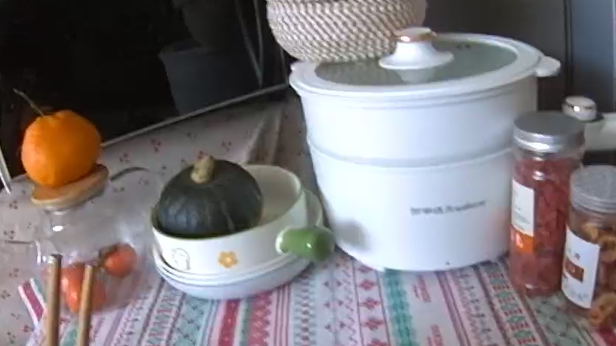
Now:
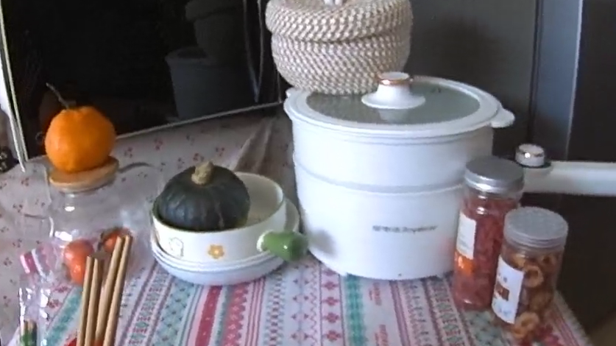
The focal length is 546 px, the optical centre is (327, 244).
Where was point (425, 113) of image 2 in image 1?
[455, 69]
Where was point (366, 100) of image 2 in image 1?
[384, 63]
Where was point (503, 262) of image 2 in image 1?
[573, 235]
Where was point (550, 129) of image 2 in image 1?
[593, 80]
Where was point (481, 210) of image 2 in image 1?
[538, 176]
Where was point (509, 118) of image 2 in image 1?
[554, 66]
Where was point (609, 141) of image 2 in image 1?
out of view
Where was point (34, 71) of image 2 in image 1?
[5, 80]
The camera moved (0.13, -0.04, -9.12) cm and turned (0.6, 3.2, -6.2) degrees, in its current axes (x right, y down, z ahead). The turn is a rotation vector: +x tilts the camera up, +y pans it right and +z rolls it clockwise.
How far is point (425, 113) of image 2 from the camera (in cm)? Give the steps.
Same point in image 1: (455, 69)
Lens distortion: too large to triangulate
Depth by eye ≈ 54.8 cm
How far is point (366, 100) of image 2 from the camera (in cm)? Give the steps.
Same point in image 1: (384, 63)
Lens distortion: too large to triangulate
Depth by eye ≈ 57.8 cm
